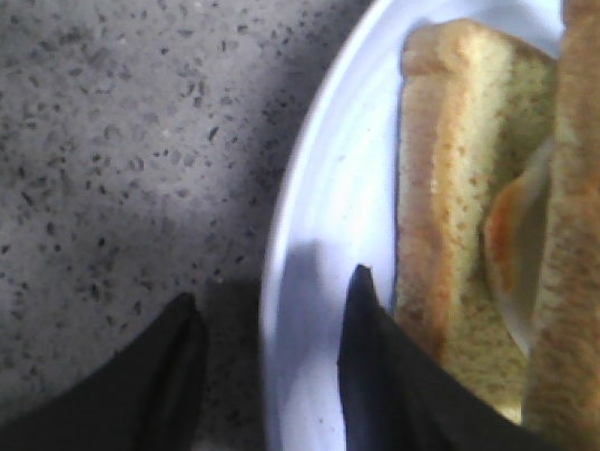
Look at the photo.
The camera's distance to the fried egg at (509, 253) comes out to 13.8 centimeters.
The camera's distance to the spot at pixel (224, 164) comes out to 13.6 centimeters.
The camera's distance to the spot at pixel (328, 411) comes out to 14.1 centimeters.
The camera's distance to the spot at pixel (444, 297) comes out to 14.0 centimeters.
